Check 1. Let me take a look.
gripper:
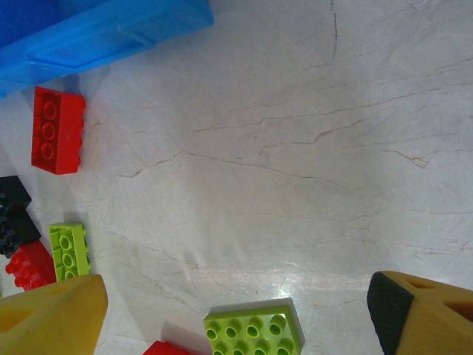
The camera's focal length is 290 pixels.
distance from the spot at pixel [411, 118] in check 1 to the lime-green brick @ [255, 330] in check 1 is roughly 159mm
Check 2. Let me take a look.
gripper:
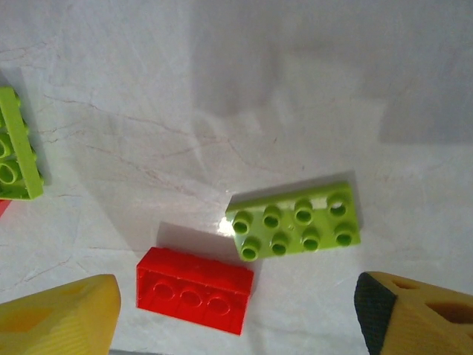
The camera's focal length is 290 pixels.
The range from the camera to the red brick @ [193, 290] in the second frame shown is 165mm.
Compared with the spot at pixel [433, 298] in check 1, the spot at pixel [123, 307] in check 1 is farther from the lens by 180mm.
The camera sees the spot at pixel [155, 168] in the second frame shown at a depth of 163mm.
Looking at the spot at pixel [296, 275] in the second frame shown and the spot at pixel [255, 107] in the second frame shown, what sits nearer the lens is the spot at pixel [255, 107] in the second frame shown.
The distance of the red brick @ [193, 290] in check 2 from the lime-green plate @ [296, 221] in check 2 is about 72mm.
